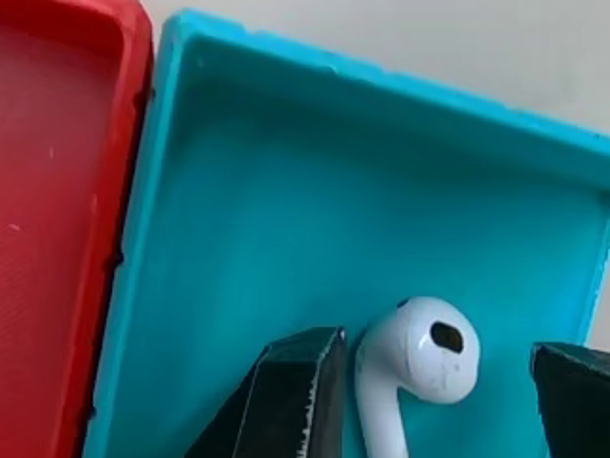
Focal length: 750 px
The distance from the camera to the tiny glossy white earbud at (413, 371) is 10.0 centimeters.
The distance from the tiny glossy white earbud at (413, 371) to the spot at (35, 160) is 5.5 centimeters.
Comparing the spot at (310, 329) with the spot at (308, 422), the object at greater depth is the spot at (310, 329).
From the viewpoint of this photo, the spot at (151, 382) is 9.5 centimeters away.
